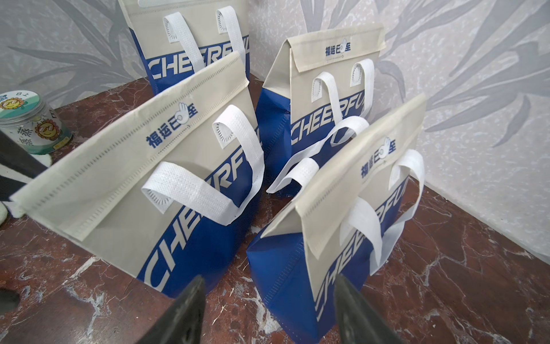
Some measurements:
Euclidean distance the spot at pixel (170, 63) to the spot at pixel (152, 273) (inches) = 12.5
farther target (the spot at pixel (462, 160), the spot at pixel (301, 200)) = spot at pixel (462, 160)
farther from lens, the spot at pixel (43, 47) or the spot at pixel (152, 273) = spot at pixel (43, 47)
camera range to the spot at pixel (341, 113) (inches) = 12.1
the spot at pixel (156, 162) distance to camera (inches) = 5.9
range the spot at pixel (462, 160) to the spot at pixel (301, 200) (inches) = 21.5
